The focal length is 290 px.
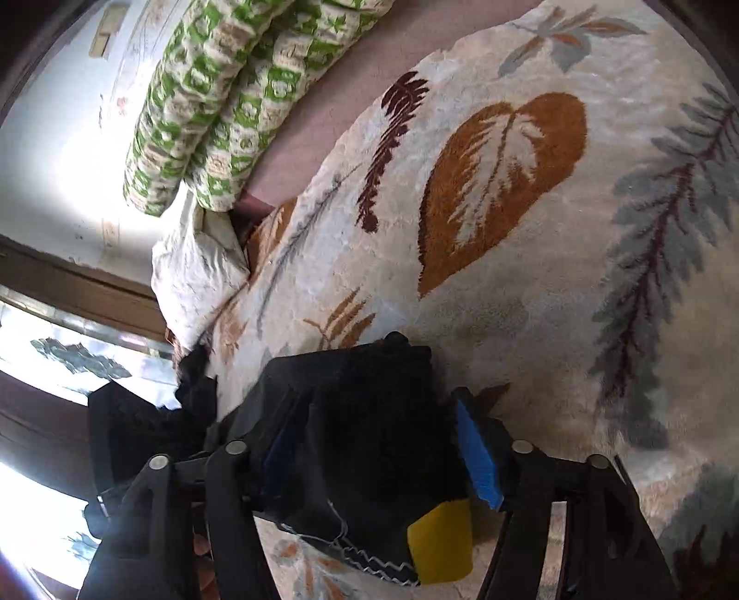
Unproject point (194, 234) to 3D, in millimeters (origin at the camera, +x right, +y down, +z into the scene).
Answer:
(-334, -151, 427)

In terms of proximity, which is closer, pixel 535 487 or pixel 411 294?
pixel 535 487

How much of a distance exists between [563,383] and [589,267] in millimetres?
54

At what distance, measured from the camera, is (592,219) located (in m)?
0.100

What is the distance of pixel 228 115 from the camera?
253 millimetres

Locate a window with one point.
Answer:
(56, 351)

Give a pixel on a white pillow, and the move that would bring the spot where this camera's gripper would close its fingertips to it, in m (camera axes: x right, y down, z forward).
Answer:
(194,273), offset (-0.350, -0.120, 0.329)

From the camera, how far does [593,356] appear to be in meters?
0.093

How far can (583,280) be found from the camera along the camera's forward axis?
0.335 feet

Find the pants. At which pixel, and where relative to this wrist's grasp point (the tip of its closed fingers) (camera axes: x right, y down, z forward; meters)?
[369, 415], offset (-0.005, 0.011, 0.001)

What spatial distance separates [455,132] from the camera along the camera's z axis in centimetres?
18.5

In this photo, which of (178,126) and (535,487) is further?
(178,126)

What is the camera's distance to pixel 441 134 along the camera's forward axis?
19.6 centimetres

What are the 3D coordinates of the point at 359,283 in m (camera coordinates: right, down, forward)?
(-0.014, -0.026, 0.223)

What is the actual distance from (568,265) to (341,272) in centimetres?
18.5

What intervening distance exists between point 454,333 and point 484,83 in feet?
0.723

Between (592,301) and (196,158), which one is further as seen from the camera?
(196,158)

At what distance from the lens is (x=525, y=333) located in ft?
0.391

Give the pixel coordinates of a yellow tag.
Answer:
(440, 542)

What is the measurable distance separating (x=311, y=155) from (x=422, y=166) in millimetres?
248

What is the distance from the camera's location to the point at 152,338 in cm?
98.2
